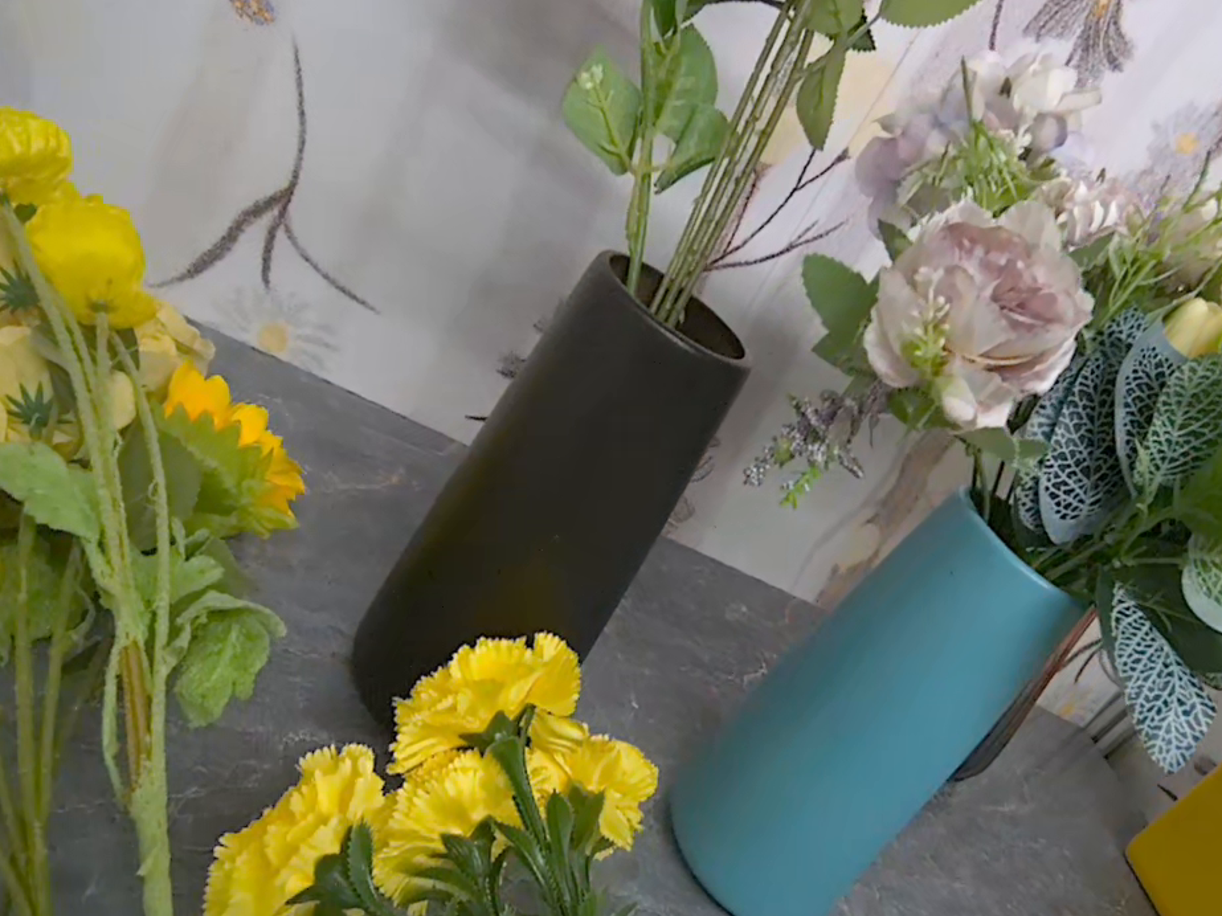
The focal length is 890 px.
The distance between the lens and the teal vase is 14.7 inches.
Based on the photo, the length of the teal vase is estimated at 7.9 inches.
